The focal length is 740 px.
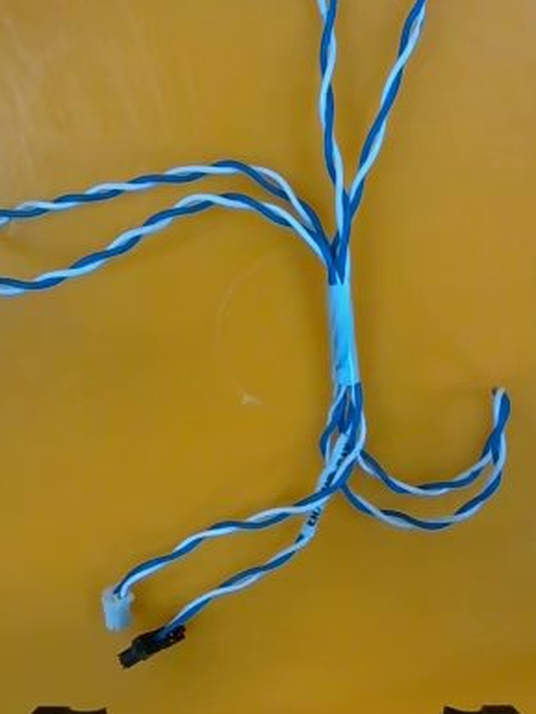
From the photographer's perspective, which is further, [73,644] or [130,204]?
[73,644]

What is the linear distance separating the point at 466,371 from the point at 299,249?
0.040m

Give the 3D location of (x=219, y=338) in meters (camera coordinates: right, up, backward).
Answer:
(-0.009, 0.003, -0.139)

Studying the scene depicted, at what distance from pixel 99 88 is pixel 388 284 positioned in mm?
61

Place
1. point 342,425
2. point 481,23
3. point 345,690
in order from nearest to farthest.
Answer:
1. point 481,23
2. point 342,425
3. point 345,690

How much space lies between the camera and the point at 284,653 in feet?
0.524

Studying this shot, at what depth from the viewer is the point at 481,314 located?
0.137 meters

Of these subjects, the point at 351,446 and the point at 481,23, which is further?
the point at 351,446

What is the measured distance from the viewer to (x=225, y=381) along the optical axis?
141 mm

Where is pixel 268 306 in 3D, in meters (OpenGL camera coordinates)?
(0.000, 0.009, -0.137)

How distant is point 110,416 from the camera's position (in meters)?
0.143

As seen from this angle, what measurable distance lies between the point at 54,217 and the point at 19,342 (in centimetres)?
2.5

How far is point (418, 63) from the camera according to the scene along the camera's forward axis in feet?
0.409

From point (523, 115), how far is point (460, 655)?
0.113m

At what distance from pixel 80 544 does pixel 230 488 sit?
34mm

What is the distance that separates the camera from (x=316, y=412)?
0.143m

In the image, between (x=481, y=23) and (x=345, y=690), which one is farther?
(x=345, y=690)

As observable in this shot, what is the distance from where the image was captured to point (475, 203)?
0.131 m

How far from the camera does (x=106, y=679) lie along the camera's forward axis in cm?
16.2

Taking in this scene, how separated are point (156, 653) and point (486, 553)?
0.245ft

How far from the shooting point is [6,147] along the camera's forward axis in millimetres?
129

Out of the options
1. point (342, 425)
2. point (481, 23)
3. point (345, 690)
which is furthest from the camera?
point (345, 690)

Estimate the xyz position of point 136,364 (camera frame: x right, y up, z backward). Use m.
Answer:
(-0.025, -0.001, -0.140)
